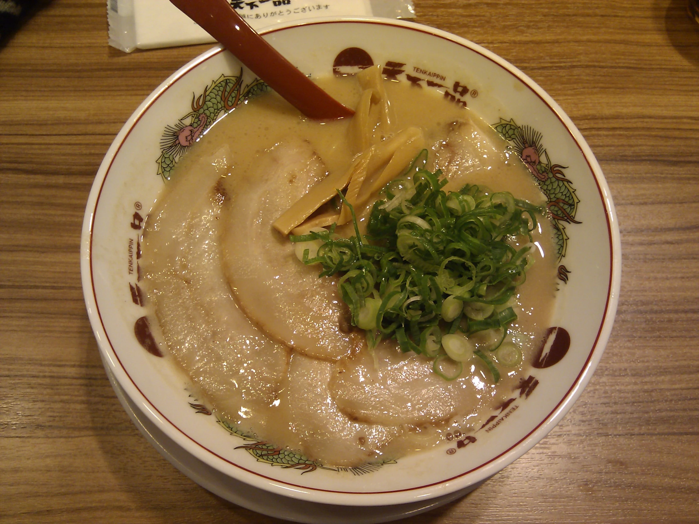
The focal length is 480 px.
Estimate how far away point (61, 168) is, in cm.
22.3
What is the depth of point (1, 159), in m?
0.224
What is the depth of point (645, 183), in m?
0.235
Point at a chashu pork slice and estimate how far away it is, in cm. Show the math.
Location: (207, 302)
Edge pixels: (171, 183), (247, 424)
Apparent size = √((247 − 171)² + (424 − 183)²) = 253 px
Actual size ≈ 9.8 cm
Distance from the camera = focal length × actual size / apparent size = 480 × 9.8 / 253 = 18.6 cm
